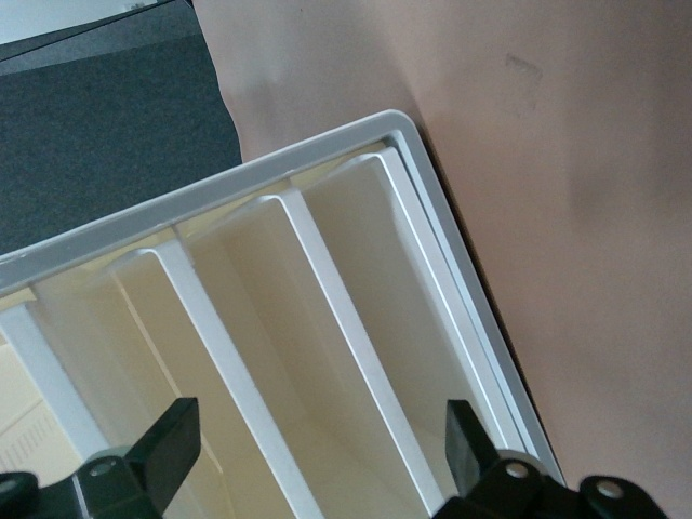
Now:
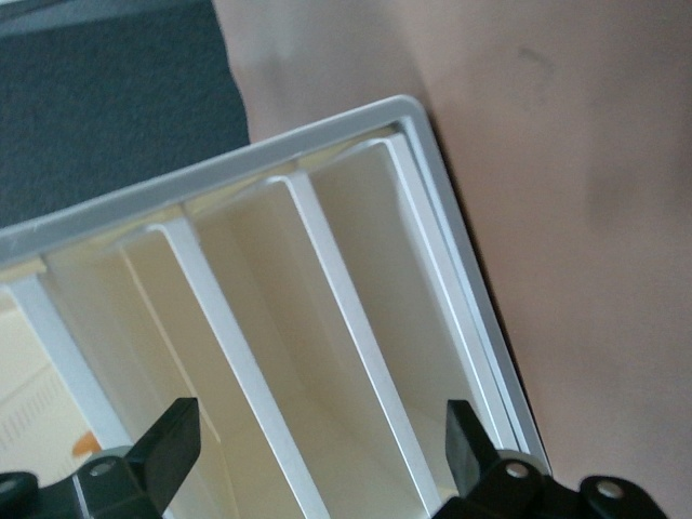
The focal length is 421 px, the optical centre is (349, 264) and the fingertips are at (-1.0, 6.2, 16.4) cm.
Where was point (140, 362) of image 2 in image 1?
[137, 393]
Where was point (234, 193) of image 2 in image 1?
[226, 213]
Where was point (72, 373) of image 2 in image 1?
[64, 407]
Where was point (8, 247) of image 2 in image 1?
out of view
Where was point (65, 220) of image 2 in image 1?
[54, 246]
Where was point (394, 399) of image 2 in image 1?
[400, 419]
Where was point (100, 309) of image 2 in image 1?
[94, 339]
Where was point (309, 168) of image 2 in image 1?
[302, 185]
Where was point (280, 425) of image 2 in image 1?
[283, 451]
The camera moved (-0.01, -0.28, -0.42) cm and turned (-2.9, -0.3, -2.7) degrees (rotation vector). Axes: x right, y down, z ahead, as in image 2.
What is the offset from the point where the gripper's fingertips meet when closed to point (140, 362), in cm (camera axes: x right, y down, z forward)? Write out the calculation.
Same point in image 1: (137, 393)
Lens distortion: small
With the camera's turn undone = (137, 393) rotated by (2.9, 0.3, 2.7) degrees = (137, 360)
Disparity in x = 137 − 140 = -3 px, too small to triangulate
Estimated depth ≈ 28.7 cm
Right of the camera ≈ -14.4 cm
Down from the camera ≈ 6.8 cm
Offset = (right, down, depth) − fingertips = (-14.4, 6.8, 28.7) − (-1.0, 6.2, 16.4) = (-13.4, 0.6, 12.3) cm
Is that point where the fingertips would close? no
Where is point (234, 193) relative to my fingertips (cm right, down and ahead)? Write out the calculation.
Same point in image 1: (226, 213)
Lens distortion: small
With the camera's turn undone = (226, 213) rotated by (2.9, 0.3, 2.7) degrees = (230, 186)
Disparity in y = 186 − 193 = -7 px, too small to triangulate
Estimated depth ≈ 21.9 cm
Right of the camera = (x − centre x) × depth ÷ focal length = (234 − 349) × 21.9 ÷ 421 = -6.0 cm
Down from the camera = (y − centre y) × depth ÷ focal length = (193 − 264) × 21.9 ÷ 421 = -3.7 cm
Offset = (right, down, depth) − fingertips = (-6.0, -3.7, 21.9) − (-1.0, 6.2, 16.4) = (-5.0, -9.9, 5.5) cm
Is that point where the fingertips would close? no
